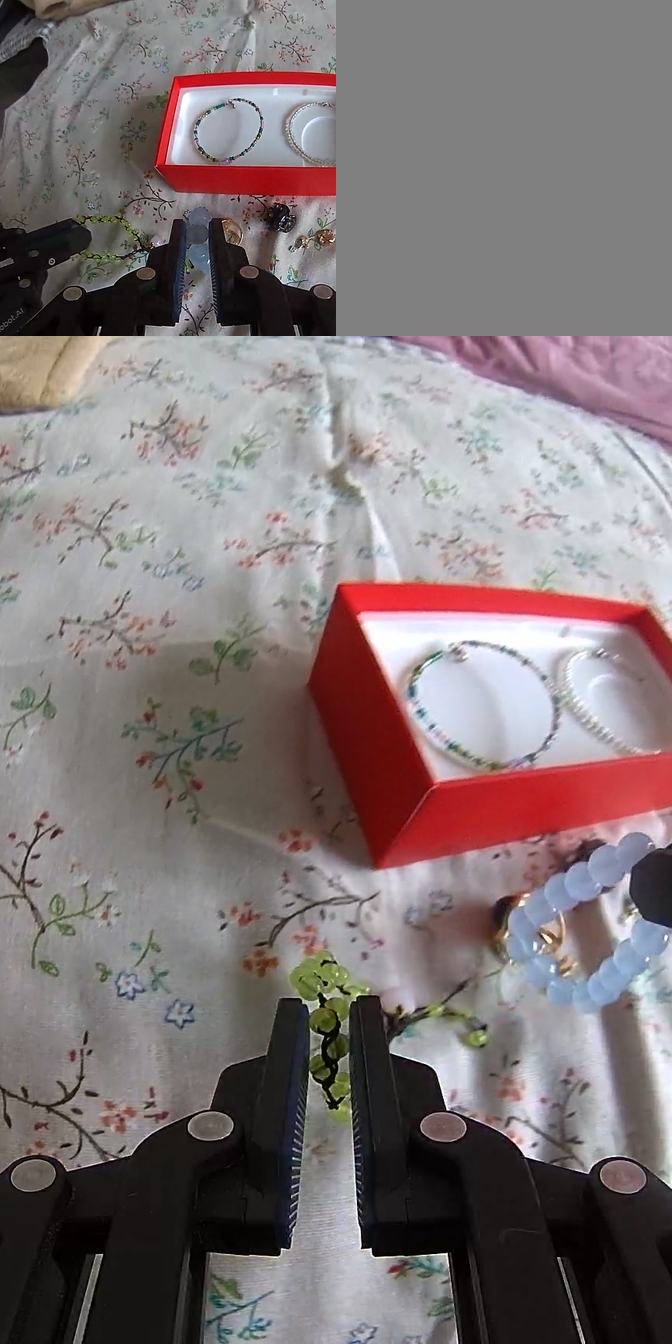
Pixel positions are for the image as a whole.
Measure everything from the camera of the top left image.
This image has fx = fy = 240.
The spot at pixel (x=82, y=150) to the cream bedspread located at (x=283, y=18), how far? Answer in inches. 13 in
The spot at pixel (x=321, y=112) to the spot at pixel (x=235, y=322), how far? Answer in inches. 7 in
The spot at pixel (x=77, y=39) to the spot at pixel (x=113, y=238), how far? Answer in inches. 20 in
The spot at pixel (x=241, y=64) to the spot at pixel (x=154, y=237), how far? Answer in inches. 9 in
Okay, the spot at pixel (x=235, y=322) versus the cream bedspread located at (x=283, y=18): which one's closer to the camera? The spot at pixel (x=235, y=322)
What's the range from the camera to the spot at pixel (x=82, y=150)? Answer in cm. 30 cm
